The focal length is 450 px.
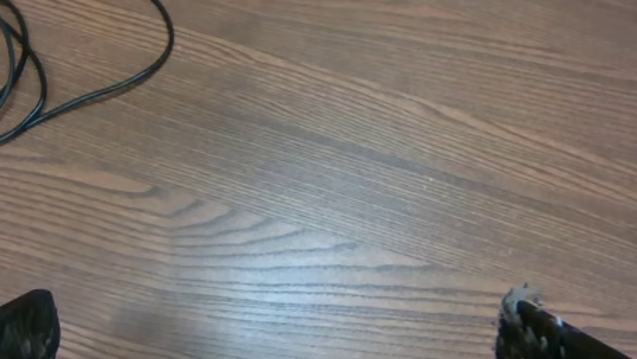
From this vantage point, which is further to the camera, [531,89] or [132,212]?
[531,89]

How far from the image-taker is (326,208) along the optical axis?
40.9cm

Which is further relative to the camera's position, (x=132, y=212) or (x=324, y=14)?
(x=324, y=14)

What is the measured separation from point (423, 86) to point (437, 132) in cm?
5.2

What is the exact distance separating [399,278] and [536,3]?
38.1 centimetres

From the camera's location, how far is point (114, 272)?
1.149 ft

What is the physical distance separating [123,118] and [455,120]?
323 millimetres

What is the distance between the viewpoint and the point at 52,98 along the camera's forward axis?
0.378 meters

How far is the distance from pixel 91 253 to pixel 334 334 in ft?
0.680

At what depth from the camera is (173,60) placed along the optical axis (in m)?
0.416

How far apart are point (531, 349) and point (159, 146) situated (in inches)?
13.99

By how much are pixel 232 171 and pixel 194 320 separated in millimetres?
128

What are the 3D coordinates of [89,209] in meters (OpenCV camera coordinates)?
(-0.188, 0.025, 0.359)

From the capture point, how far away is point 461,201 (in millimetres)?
443

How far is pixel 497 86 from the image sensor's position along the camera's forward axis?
49.6 cm

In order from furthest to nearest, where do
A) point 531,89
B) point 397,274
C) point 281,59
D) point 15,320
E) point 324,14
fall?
point 531,89
point 324,14
point 281,59
point 397,274
point 15,320

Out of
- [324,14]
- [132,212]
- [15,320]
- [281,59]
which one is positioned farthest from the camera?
[324,14]

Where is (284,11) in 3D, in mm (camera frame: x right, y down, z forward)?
(-36, -175, 462)

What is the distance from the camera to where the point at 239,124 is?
0.413m

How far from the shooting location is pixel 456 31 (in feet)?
1.662

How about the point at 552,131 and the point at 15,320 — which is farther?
the point at 552,131

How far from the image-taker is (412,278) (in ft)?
1.339

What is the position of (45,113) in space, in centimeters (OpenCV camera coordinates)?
(-23.6, -5.7, 36.9)
